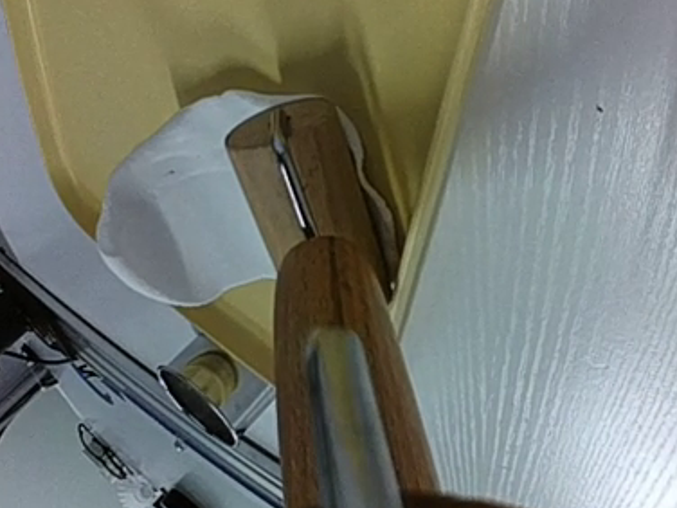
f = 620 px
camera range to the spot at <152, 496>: 95.5 cm
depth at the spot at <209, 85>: 19.4 cm
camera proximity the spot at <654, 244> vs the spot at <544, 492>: The spot at <654, 244>
